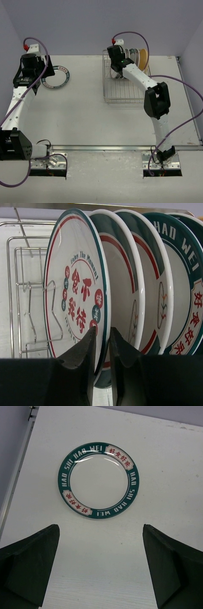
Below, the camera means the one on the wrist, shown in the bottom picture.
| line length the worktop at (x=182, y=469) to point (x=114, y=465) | 7.4 inches |
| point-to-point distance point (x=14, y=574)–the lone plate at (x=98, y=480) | 13.9 inches |
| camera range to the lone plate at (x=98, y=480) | 16.4 inches |
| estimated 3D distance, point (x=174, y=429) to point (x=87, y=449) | 10.3 inches |
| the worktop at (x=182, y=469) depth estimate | 17.3 inches |
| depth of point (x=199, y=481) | 17.1 inches |
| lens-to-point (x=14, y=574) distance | 3.1 inches |
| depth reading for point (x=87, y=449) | 16.7 inches |
